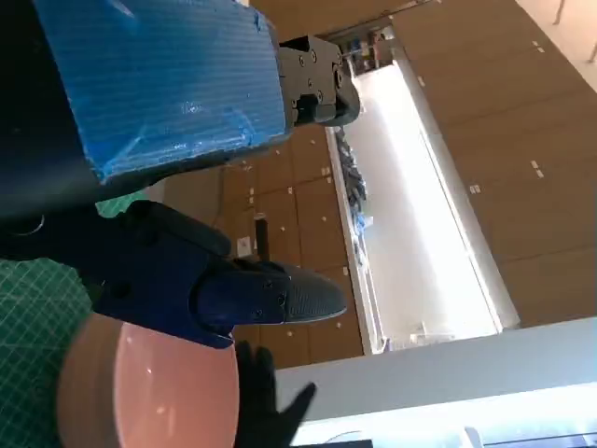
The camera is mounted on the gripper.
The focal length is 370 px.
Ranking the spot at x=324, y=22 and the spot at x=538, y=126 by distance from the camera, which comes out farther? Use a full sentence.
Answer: Of the spot at x=324, y=22 and the spot at x=538, y=126, the camera is farther from the spot at x=324, y=22.
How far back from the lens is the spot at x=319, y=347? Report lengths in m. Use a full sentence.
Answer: In this image, the depth of the spot at x=319, y=347 is roughly 1.81 m.
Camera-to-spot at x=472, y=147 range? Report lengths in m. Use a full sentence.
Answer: The camera is separated from the spot at x=472, y=147 by 2.15 m.
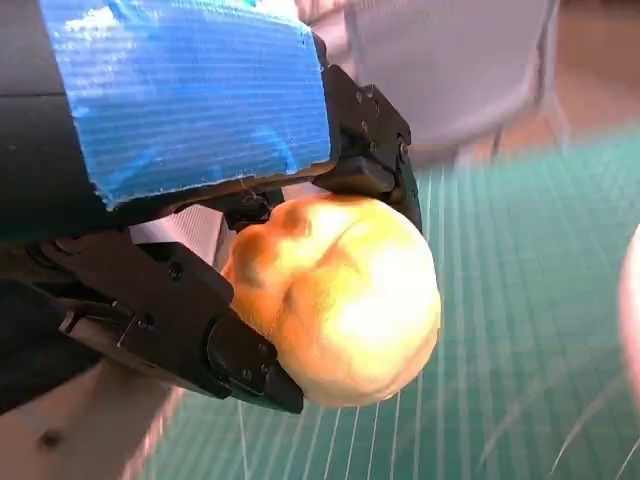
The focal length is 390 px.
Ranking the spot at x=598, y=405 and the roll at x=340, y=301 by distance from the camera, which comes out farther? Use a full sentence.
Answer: Of the spot at x=598, y=405 and the roll at x=340, y=301, the camera is farther from the spot at x=598, y=405.
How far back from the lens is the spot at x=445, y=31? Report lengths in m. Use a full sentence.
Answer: In this image, the depth of the spot at x=445, y=31 is roughly 0.72 m.
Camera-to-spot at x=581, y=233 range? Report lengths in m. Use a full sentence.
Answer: The camera is separated from the spot at x=581, y=233 by 0.22 m.
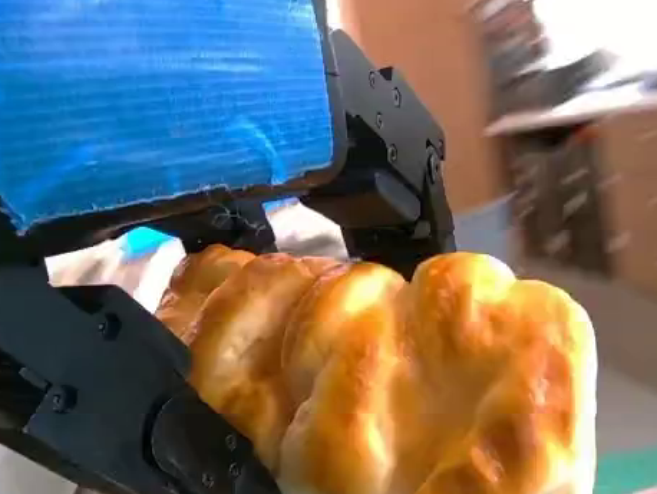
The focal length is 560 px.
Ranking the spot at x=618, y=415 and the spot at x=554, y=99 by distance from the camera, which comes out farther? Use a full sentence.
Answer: Of the spot at x=618, y=415 and the spot at x=554, y=99, the camera is farther from the spot at x=554, y=99.
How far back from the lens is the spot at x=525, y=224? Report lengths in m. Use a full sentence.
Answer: In this image, the depth of the spot at x=525, y=224 is roughly 3.31 m.
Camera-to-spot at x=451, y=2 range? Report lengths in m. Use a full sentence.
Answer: The camera is separated from the spot at x=451, y=2 by 3.42 m.
